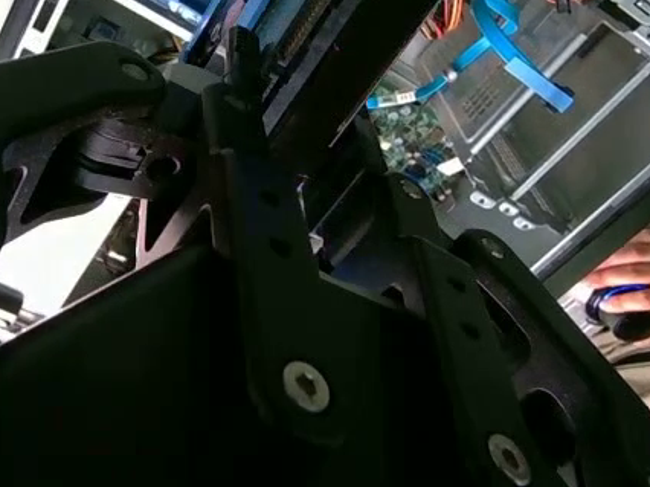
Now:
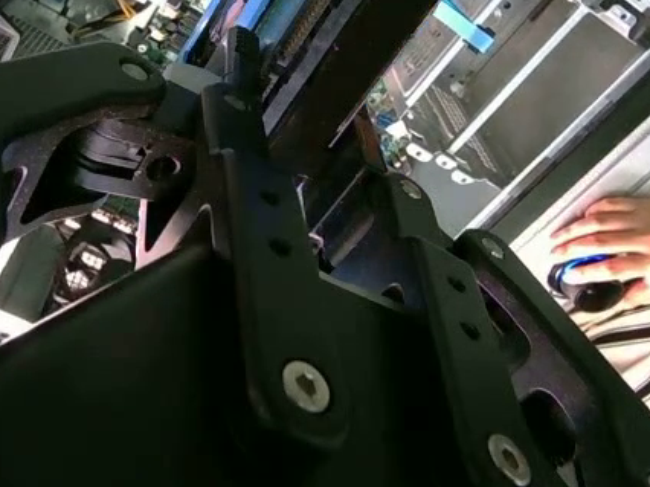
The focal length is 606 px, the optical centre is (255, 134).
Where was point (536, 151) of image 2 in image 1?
[598, 199]
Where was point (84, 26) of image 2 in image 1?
hidden
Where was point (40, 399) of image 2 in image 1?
on the gripper
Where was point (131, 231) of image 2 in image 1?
hidden
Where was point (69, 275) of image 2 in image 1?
hidden
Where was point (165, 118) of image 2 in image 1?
on the gripper
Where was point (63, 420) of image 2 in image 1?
on the gripper
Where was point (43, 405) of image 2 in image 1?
on the gripper
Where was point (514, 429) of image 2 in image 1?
on the gripper
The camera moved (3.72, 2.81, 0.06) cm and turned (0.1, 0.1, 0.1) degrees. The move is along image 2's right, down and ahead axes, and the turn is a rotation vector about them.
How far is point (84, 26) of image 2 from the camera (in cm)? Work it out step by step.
Match in image 1: hidden, so can't triangulate
Estimated depth ~ 45.1 cm
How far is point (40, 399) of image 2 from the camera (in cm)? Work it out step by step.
Match in image 1: it moves with the camera, so can't triangulate
Estimated depth ~ 5.9 cm
